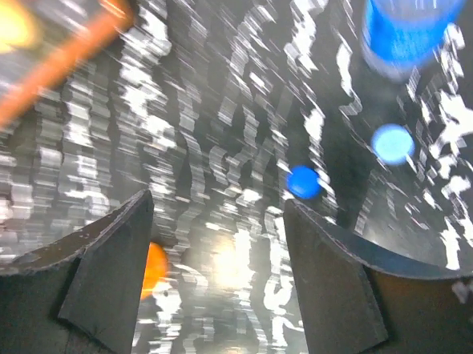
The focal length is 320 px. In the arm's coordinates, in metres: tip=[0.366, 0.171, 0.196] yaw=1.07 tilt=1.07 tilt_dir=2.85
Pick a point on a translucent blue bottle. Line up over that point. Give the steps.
Translucent blue bottle: at (411, 3)
Going straight down, the gripper lands at: (284, 211)
Gap right in the picture ≈ 0.107 m
Gap up in the picture ≈ 0.128 m
Picture right, in the arm's axes = (cos(yaw), sin(yaw)) = (cos(1.07), sin(1.07)) = (0.480, 0.877)
Picture up, in the arm's axes = (-sin(yaw), cos(yaw)) = (-0.877, 0.480)
Move = gap right · picture right + gap up · picture up = 0.107 · (0.480, 0.877) + 0.128 · (-0.877, 0.480) = (-0.061, 0.155) m
New position = tip + move = (0.366, 0.171) + (-0.061, 0.155) = (0.305, 0.326) m
Length of the move = √((-0.061)² + 0.155²) = 0.167 m
Already lined up (within 0.02 m)? 0.167 ≥ 0.02, so no
